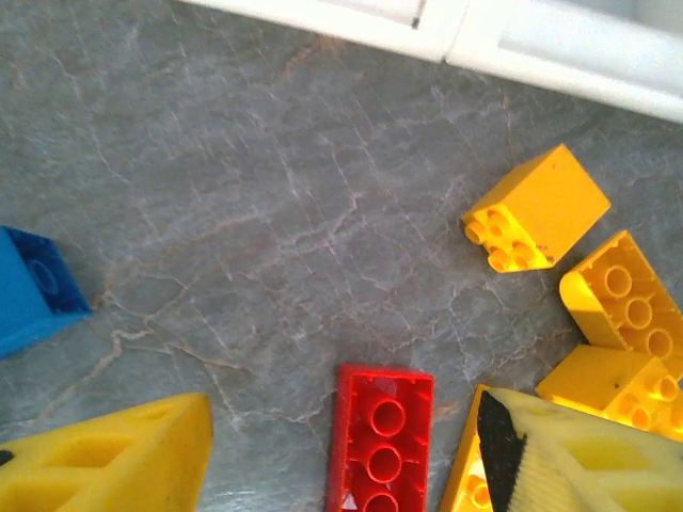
In the camera picture, the jaws need to travel toward the small red plastic lego brick by going down.
The gripper, to aim squarely at the white plastic three-compartment tray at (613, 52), must move in the image up.
From the hand's current position, the small red plastic lego brick is to the right.
Relative to the gripper, the white plastic three-compartment tray is on the right.
